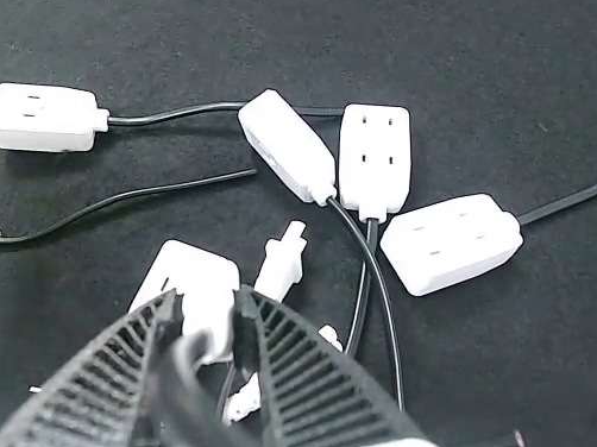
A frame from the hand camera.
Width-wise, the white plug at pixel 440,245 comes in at 3 centimeters.
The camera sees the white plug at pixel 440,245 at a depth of 21 centimeters.
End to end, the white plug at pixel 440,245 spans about 5 centimeters.
